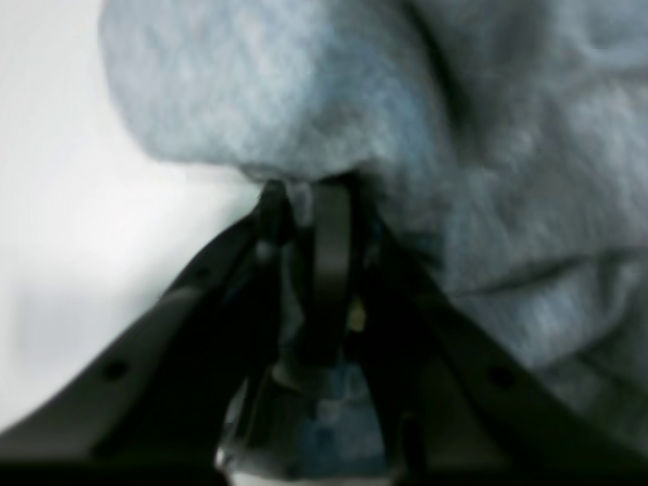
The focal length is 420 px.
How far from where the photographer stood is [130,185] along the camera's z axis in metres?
0.122

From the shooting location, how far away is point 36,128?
0.381ft

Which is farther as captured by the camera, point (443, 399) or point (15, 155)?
point (15, 155)

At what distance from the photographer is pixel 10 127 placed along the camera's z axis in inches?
4.53

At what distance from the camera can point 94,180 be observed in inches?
4.77

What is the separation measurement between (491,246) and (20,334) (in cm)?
14.2

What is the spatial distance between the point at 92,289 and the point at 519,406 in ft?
0.395

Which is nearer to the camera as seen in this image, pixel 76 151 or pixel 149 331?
pixel 149 331

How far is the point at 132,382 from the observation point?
60 millimetres

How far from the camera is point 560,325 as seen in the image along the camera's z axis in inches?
4.56

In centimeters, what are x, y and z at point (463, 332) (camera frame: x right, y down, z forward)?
(2.4, 1.5, 7.4)

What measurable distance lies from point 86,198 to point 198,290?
0.067 m

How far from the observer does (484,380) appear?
6.4 centimetres

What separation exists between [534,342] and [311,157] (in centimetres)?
7.7

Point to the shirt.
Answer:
(512, 144)

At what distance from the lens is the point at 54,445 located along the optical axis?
0.167ft

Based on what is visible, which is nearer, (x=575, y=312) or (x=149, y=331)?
(x=149, y=331)

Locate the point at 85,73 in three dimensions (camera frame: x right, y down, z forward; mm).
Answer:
(-65, -46, 114)
